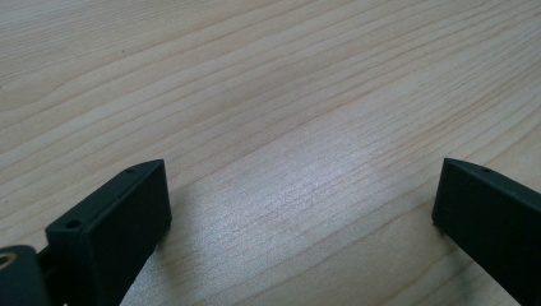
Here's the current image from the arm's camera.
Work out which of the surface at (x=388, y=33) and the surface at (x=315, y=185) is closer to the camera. surface at (x=315, y=185)
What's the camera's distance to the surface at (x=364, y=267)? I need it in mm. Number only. 122
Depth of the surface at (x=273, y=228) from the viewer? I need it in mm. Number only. 130
